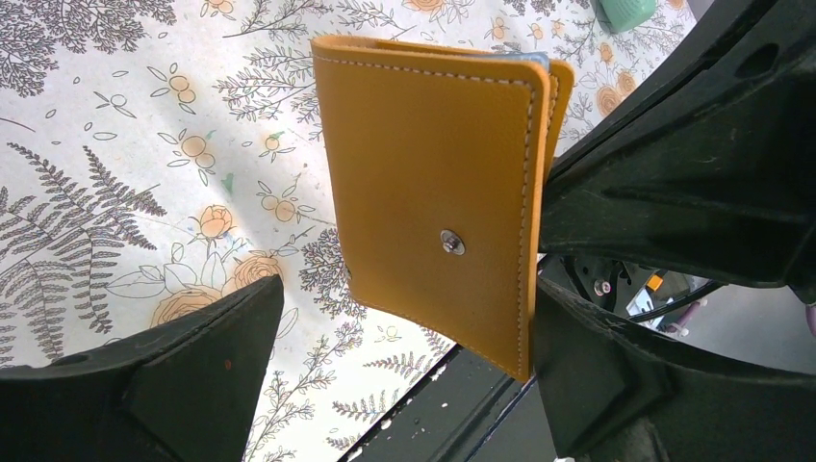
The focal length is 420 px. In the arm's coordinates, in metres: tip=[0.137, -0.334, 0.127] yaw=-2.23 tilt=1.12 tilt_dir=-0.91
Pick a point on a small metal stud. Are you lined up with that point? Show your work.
Small metal stud: pixel (451, 241)
Where the gripper would land if lowered vertically: (403, 287)
Gap right in the image ~ -0.004 m
Gap up in the image ~ 0.011 m
Image right, in the arm's axes = (cos(yaw), sin(yaw)) = (cos(-2.23), sin(-2.23)) = (-0.612, -0.790)
Image up, in the arm's axes = (-sin(yaw), cos(yaw)) = (0.790, -0.612)
Move = gap right * image right + gap up * image up = -0.004 * (-0.612, -0.790) + 0.011 * (0.790, -0.612) = (0.011, -0.004) m
Goal = tip + move = (0.137, -0.334) + (0.011, -0.004) = (0.148, -0.338) m
Distance to move = sqrt(0.011**2 + (-0.004)**2) = 0.012 m
Lined up (within 0.02 m)? 0.012 < 0.02, so yes
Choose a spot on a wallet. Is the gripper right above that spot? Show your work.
Wallet: pixel (443, 117)
Where the gripper would land if lowered vertically: (403, 287)
Gap right in the image ~ -0.021 m, ignoring height (the point only appears right of the landing spot because of the viewpoint)
Gap up in the image ~ 0.035 m
Image right, in the arm's axes = (cos(yaw), sin(yaw)) = (cos(-2.23), sin(-2.23)) = (-0.612, -0.790)
Image up, in the arm's axes = (-sin(yaw), cos(yaw)) = (0.790, -0.612)
Move = gap right * image right + gap up * image up = -0.021 * (-0.612, -0.790) + 0.035 * (0.790, -0.612) = (0.041, -0.005) m
Goal = tip + move = (0.137, -0.334) + (0.041, -0.005) = (0.178, -0.339) m
Distance to move = sqrt(0.041**2 + (-0.005)**2) = 0.041 m
Lined up (within 0.02 m)? 0.041 >= 0.02, so no
